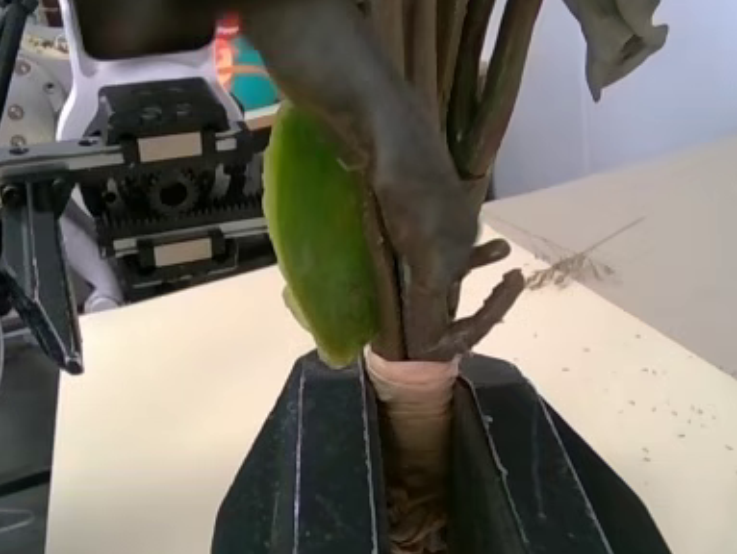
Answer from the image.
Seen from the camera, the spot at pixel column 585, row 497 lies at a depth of 0.067 m.
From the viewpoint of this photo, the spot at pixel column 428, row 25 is 0.069 m away.
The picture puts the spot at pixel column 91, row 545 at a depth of 0.383 m.
